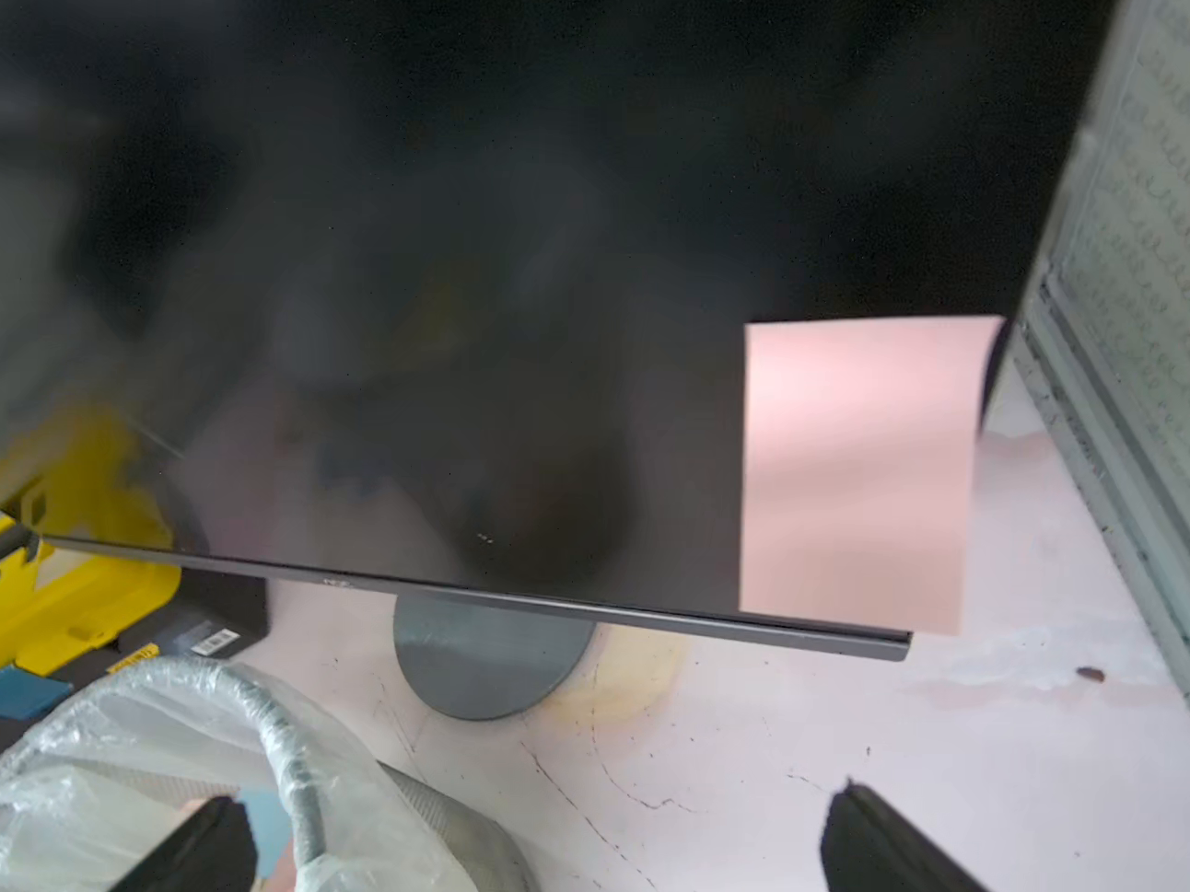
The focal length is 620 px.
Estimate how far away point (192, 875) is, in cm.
7.8
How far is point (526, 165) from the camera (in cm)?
13.3
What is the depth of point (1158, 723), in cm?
34.9
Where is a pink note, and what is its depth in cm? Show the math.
Location: (861, 391)
Endpoints: (849, 622), (874, 320)
Span in pixels = √((874 − 849)² + (622 − 320)²) = 303 px
True span ≈ 7.2 cm
Depth = focal length × true span / span in pixels = 620 × 7.2 / 303 = 14.7 cm
